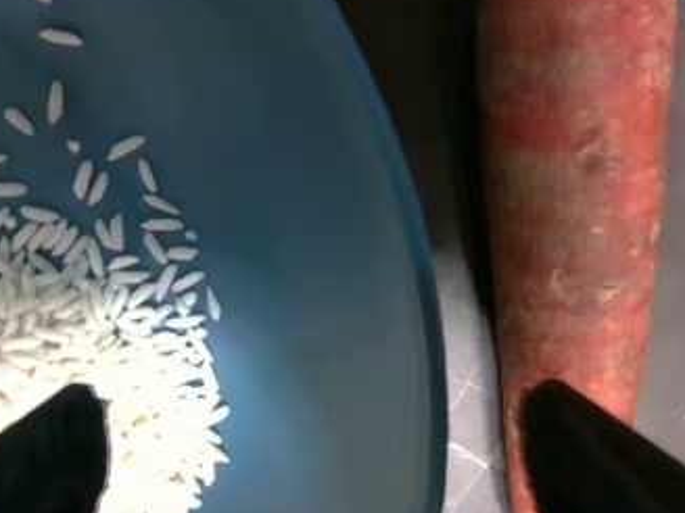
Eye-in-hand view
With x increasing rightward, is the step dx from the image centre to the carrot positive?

yes

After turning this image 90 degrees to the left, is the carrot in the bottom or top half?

top

